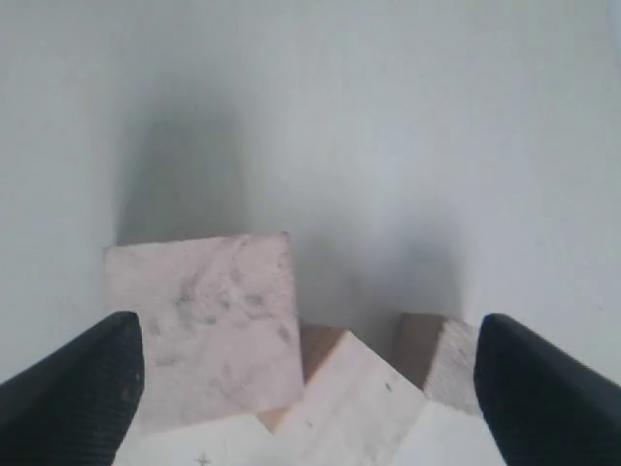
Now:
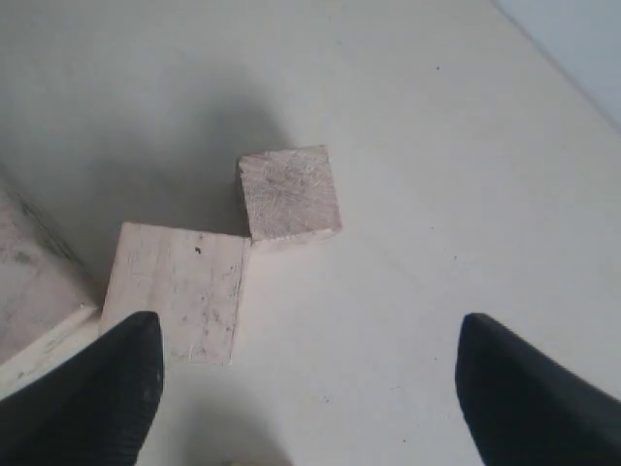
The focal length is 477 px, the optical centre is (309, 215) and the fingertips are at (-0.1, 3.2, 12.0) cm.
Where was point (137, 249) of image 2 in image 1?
[345, 359]
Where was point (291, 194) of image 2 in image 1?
[469, 371]
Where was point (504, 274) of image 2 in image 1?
out of view
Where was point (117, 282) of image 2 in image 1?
[319, 380]
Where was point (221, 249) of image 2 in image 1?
[404, 396]
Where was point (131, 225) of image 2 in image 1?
[351, 336]
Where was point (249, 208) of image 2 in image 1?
[434, 366]
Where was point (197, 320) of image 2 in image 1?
[358, 448]
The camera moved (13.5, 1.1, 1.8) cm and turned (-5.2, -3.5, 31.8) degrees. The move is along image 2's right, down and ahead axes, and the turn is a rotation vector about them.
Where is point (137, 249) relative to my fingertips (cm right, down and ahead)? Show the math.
Same point in image 1: (345, 359)
Lens distortion: small
Without the rotation = (345, 359) rotated by (5.2, 3.5, -31.8) degrees = (430, 269)
Disparity in x = 430 - 137 = 293 px
Pixels from centre = 430 - 309 = 121 px
Depth = (focal length · move right - pixels from centre · move ahead) / disparity = (477 · 13.5 - 121 · 1.8) / 293 = (6439.5 - 217.8) / 293 = 6221.7 / 293 = 21.2 cm
Right of the camera = (x - centre x) · depth / focal length = (137 - 309) · 21.2 / 477 = -7.6 cm
Down from the camera = (y - centre y) · depth / focal length = (249 - 215) · 21.2 / 477 = 1.5 cm
From the fingertips = (right, down, depth) - fingertips = (-7.6, 1.5, 21.2) - (-0.1, 3.2, 12.0) = (-7.5, -1.7, 9.2) cm
Between the fingers? no
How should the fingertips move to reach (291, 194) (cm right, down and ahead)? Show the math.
Same point in image 1: (469, 371)
Lens distortion: small
Without the rotation = (469, 371) rotated by (5.2, 3.5, -31.8) degrees = (546, 214)
Disparity in x = 546 - 291 = 255 px
Pixels from centre = 546 - 309 = 237 px
Depth = (focal length · move right - pixels from centre · move ahead) / disparity = (477 · 13.5 - 237 · 1.8) / 255 = (6439.5 - 426.6) / 255 = 6012.9 / 255 = 23.6 cm
Right of the camera = (x - centre x) · depth / focal length = (291 - 309) · 23.6 / 477 = -0.9 cm
Down from the camera = (y - centre y) · depth / focal length = (194 - 215) · 23.6 / 477 = -1.0 cm
From the fingertips = (right, down, depth) - fingertips = (-0.9, -1.0, 23.6) - (-0.1, 3.2, 12.0) = (-0.8, -4.2, 11.6) cm
Between the fingers? no
